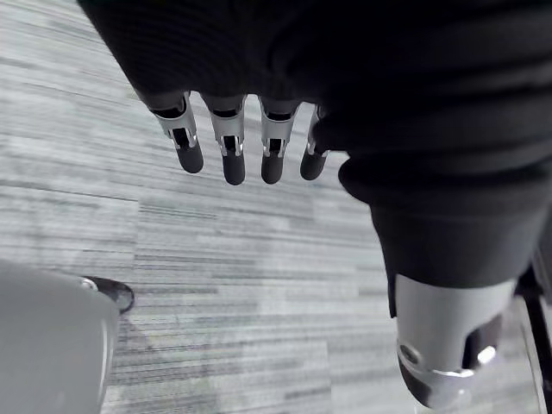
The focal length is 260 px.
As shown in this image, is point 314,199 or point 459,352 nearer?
point 459,352

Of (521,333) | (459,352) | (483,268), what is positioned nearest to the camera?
(483,268)

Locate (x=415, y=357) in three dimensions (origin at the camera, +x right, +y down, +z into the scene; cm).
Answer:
(7.0, 7.4, 13.5)

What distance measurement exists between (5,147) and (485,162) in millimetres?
742

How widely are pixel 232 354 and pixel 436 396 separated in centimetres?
50.3

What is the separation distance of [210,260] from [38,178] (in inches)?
14.52

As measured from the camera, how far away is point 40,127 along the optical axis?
535mm

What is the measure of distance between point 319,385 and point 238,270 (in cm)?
34.0

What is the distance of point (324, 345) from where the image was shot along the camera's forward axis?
654mm

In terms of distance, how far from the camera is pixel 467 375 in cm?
12.8

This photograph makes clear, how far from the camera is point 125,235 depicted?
21.31 inches

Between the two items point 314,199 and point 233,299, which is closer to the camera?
point 233,299

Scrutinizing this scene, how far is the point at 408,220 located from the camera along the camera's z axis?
0.089 meters

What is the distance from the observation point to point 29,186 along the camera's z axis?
1.641 ft

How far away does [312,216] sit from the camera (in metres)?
0.743

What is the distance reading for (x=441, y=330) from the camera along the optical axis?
0.378 ft

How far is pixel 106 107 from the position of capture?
23.50 inches

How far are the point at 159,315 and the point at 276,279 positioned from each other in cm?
26.6

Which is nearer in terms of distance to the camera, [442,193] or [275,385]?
[442,193]

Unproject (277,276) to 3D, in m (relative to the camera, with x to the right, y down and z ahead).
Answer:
(-0.011, 0.154, 0.650)

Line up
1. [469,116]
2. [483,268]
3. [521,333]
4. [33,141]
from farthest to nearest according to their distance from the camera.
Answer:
[521,333] → [33,141] → [483,268] → [469,116]

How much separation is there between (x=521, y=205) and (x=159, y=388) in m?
0.619

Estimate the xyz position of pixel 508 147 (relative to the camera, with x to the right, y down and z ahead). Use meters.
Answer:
(0.057, -0.017, 0.065)
